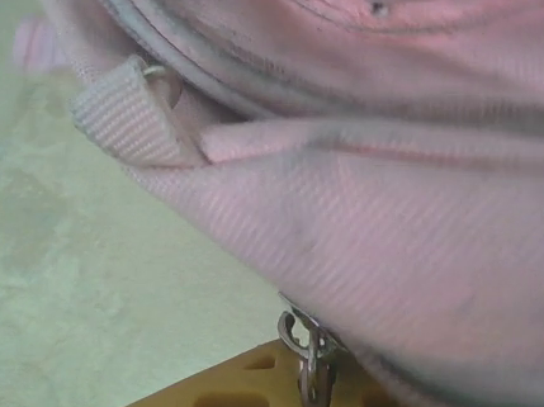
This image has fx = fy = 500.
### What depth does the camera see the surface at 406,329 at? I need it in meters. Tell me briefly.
The camera sees the surface at 406,329 at a depth of 0.061m.

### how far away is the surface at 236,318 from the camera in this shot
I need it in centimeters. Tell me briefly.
The estimated depth of the surface at 236,318 from the camera is 18.3cm.

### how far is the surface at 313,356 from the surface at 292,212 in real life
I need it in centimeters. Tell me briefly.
The distance from the surface at 292,212 to the surface at 313,356 is 2.7cm.

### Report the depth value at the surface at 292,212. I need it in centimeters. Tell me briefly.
In camera coordinates, the surface at 292,212 has a depth of 6.8cm.

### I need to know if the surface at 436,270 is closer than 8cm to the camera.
yes

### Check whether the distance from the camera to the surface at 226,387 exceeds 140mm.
no

